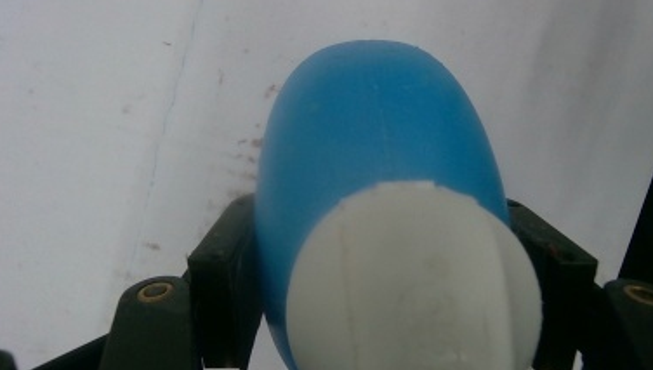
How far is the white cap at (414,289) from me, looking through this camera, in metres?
about 0.050 m
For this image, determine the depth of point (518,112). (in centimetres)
about 23.1 cm
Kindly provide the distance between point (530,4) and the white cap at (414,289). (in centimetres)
about 24.4 cm
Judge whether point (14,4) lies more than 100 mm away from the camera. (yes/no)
yes
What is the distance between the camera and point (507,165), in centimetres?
about 23.2 cm
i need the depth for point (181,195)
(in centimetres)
about 23.7 cm
